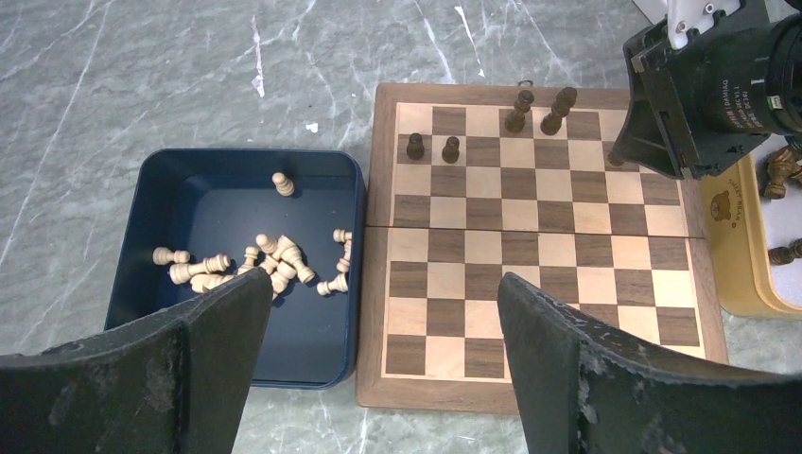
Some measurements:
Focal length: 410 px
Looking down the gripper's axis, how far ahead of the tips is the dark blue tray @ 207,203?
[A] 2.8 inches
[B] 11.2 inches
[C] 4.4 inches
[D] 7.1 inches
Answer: [D] 7.1 inches
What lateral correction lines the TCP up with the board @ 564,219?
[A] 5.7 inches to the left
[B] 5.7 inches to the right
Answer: [B] 5.7 inches to the right
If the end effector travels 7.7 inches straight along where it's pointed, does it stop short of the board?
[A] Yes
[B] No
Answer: [B] No
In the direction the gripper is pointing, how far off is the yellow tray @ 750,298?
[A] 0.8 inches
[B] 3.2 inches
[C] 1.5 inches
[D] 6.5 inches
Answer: [B] 3.2 inches
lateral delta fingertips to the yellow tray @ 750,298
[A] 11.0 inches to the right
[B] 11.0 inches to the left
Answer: [A] 11.0 inches to the right
